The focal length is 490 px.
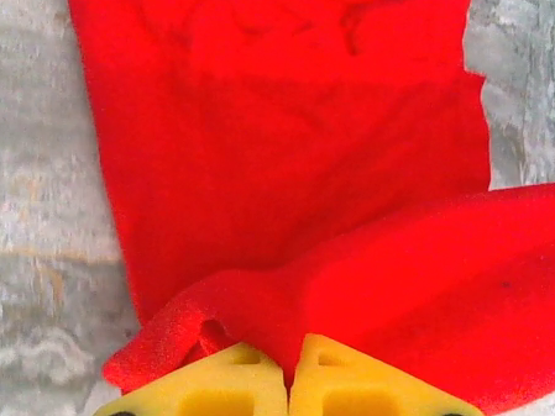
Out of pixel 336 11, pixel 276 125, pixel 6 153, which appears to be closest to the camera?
pixel 6 153

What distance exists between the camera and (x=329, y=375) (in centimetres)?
7.4

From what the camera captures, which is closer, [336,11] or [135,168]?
[135,168]

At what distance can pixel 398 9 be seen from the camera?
0.312 meters

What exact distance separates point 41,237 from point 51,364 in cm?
5.5

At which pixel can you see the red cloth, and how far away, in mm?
[287, 206], 262 mm

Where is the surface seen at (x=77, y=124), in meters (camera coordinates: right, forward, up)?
(-0.095, 0.229, 0.040)

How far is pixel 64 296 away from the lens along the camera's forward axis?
21.5 cm

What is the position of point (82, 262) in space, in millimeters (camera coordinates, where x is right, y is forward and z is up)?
(-88, 220, -24)

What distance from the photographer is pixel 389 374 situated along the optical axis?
74 mm

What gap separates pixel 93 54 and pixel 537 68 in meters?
0.345

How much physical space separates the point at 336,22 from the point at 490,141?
0.478 ft

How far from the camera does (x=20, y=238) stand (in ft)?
0.692

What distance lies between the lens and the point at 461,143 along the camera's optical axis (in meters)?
0.325

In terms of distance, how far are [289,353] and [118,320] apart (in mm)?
163

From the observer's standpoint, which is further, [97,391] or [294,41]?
[294,41]

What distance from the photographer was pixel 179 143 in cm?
24.1

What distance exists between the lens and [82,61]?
233 millimetres
